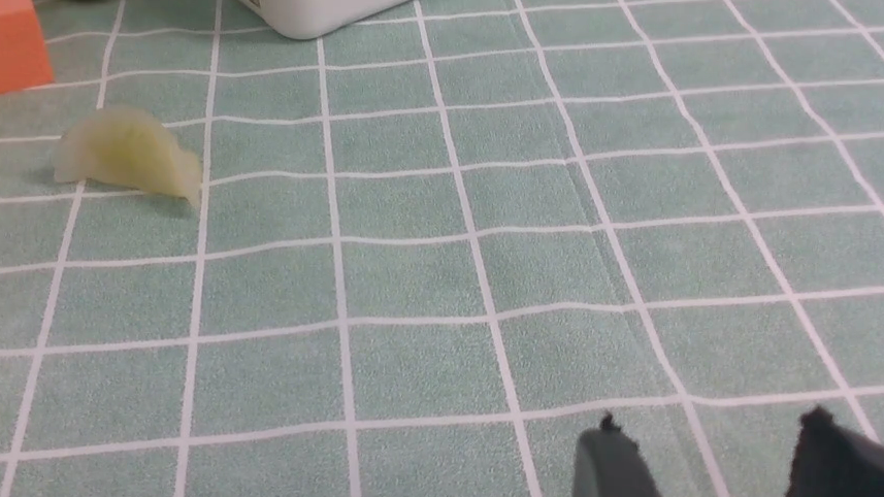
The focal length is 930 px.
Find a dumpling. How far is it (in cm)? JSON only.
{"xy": [116, 150], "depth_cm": 34.8}
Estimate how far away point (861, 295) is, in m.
0.296
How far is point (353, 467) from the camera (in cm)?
25.8
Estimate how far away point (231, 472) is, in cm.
26.0
